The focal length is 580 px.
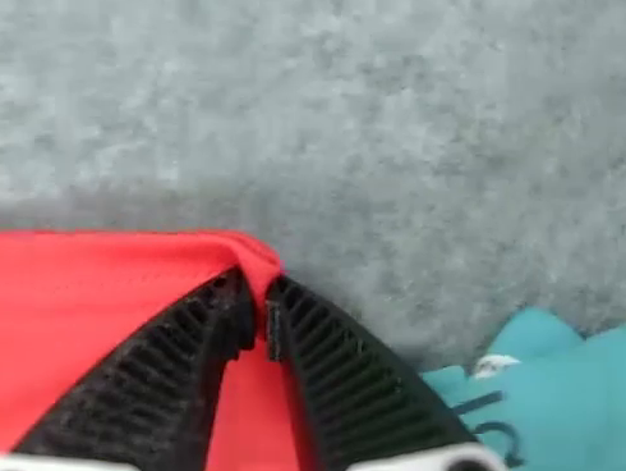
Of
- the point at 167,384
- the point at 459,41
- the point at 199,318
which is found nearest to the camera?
the point at 167,384

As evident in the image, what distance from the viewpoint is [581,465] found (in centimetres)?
13.0

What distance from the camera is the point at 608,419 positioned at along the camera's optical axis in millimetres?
129

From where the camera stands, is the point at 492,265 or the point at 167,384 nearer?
the point at 167,384

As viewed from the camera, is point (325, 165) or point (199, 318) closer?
point (199, 318)

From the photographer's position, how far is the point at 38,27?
13.4cm

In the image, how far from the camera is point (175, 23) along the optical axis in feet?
0.45

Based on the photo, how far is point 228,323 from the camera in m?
0.12

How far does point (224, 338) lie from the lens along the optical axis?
120mm

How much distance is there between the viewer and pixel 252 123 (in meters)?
0.14

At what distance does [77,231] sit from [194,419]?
0.07 m

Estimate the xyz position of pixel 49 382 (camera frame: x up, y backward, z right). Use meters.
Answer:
(-0.034, -0.136, -0.062)

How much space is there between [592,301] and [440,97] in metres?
0.07

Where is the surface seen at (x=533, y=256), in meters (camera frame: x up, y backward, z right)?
(-0.005, -0.149, 0.055)

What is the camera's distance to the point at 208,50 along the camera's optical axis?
0.449ft

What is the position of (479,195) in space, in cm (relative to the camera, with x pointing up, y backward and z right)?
(1.0, -14.6, 4.1)

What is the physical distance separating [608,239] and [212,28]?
11.2 centimetres

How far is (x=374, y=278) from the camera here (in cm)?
14.7

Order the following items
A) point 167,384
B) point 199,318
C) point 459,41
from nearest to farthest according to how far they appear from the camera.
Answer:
point 167,384
point 199,318
point 459,41

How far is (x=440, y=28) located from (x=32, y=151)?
0.337 ft

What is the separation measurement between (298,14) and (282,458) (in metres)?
0.10

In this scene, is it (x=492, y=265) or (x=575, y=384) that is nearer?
(x=575, y=384)

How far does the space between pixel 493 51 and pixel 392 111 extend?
0.093 ft
